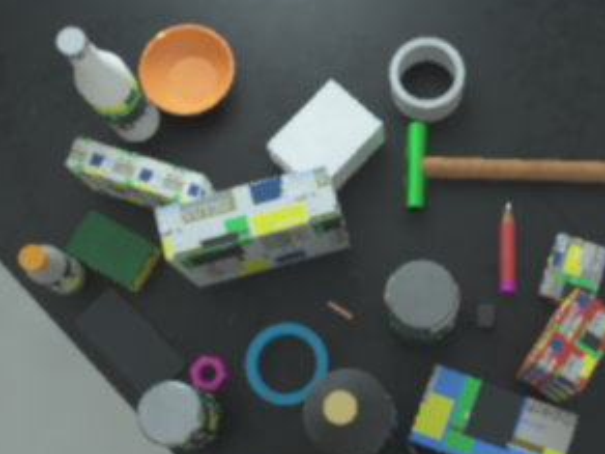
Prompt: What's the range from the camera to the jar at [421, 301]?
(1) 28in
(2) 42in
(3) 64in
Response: 2

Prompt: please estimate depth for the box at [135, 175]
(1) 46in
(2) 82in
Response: 1

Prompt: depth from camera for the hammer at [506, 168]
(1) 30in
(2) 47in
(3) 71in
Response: 2

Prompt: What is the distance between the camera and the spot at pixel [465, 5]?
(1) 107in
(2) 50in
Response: 2

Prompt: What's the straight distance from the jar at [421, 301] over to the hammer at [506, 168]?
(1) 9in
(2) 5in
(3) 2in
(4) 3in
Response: 1

